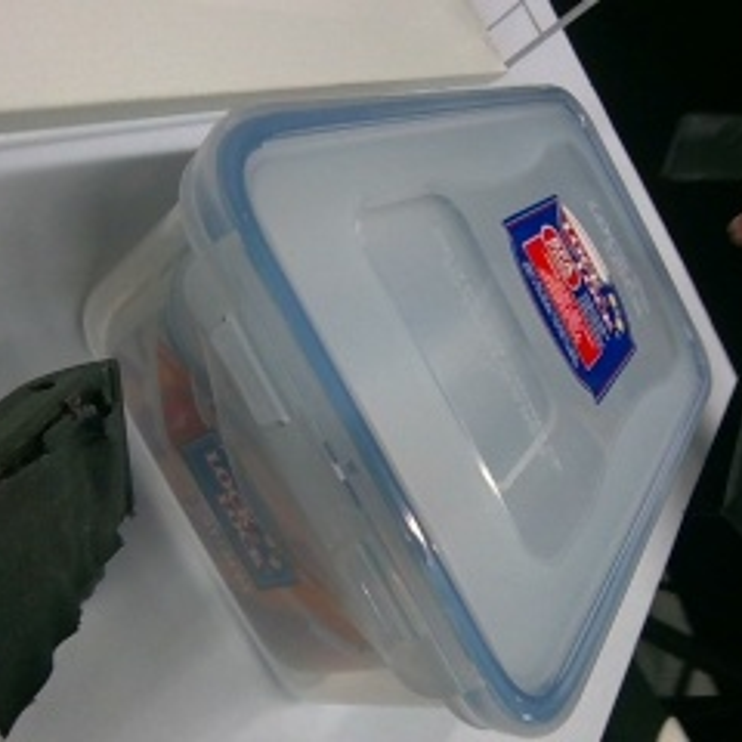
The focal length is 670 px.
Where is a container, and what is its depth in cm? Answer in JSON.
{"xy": [394, 326], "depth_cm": 12.6}
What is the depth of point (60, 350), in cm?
14.7
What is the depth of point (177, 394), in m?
0.130
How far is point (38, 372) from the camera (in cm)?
14.2
